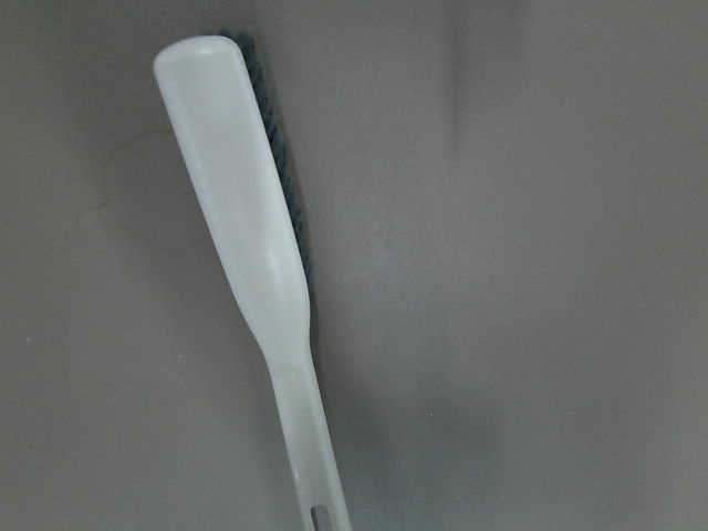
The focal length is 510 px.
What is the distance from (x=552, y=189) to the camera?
286mm

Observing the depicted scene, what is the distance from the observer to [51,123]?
10.74 inches

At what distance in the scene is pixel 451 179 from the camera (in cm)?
28.4

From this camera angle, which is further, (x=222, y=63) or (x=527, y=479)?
(x=527, y=479)

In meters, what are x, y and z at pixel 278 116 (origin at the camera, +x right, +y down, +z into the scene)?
(-0.041, -0.078, 0.271)

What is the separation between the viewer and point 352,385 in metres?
0.342

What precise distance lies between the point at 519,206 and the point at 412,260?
6.8 centimetres

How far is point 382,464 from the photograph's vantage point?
370mm

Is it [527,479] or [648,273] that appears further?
[527,479]

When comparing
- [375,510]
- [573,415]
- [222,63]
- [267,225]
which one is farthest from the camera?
[375,510]

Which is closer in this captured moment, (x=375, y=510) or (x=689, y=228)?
(x=689, y=228)

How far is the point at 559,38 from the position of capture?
254mm

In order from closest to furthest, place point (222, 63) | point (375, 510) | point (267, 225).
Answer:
point (222, 63)
point (267, 225)
point (375, 510)

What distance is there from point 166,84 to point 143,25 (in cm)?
6.4

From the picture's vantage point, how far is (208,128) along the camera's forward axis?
8.72 inches

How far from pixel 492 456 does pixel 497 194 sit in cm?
19.5

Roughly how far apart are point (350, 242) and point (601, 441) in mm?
232

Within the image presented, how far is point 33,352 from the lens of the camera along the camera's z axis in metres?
0.333

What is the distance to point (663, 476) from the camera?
1.223 feet

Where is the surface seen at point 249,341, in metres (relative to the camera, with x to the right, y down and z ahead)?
(-0.068, 0.050, 0.329)

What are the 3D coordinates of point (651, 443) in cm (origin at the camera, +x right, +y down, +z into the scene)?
(20.9, 12.7, 36.0)

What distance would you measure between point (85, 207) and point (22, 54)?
0.083 m

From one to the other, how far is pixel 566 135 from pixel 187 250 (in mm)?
223
